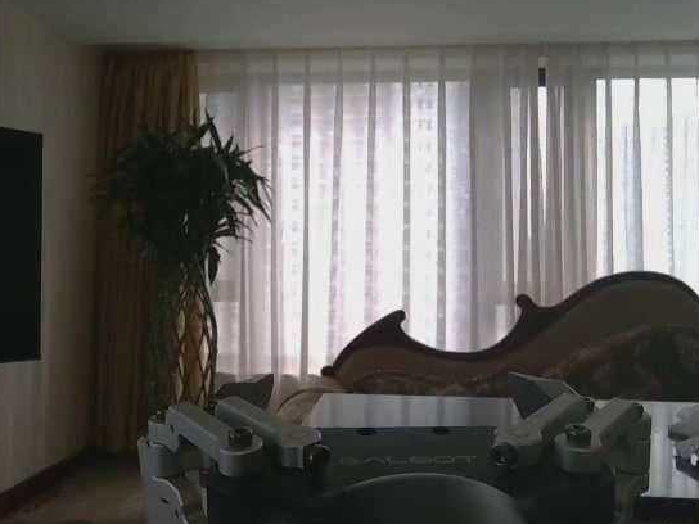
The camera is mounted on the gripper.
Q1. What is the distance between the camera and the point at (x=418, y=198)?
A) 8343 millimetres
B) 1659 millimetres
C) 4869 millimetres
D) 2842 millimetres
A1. D) 2842 millimetres

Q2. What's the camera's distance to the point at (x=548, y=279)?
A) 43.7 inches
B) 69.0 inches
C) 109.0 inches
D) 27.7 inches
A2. C) 109.0 inches

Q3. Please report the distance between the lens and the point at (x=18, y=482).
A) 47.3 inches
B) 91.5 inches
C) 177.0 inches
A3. B) 91.5 inches

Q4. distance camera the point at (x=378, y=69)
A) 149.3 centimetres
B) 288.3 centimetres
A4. B) 288.3 centimetres

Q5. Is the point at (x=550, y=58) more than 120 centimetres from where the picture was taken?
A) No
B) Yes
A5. B) Yes

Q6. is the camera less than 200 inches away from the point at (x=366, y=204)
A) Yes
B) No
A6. A) Yes

